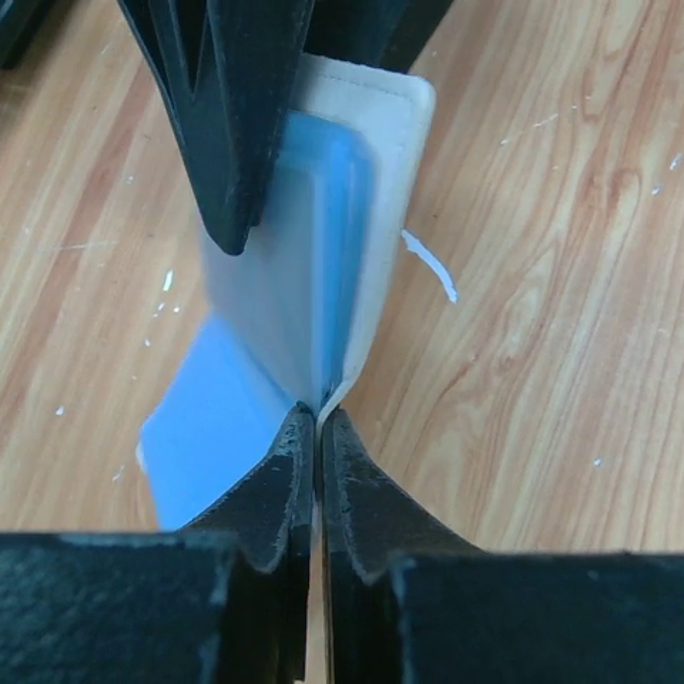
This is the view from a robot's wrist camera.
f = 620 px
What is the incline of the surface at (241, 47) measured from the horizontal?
Around 79 degrees
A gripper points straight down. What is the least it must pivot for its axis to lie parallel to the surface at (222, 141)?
Around 35 degrees
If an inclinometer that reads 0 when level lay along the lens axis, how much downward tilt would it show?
Around 69 degrees
